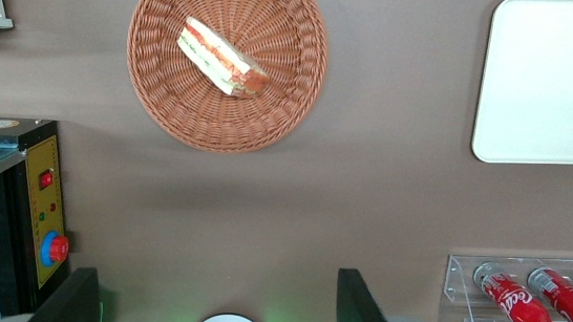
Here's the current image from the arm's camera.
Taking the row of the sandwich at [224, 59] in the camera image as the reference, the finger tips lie below it.
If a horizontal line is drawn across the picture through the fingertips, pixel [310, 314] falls below it.
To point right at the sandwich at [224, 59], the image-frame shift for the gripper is up.
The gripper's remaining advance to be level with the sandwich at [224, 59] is 406 millimeters.
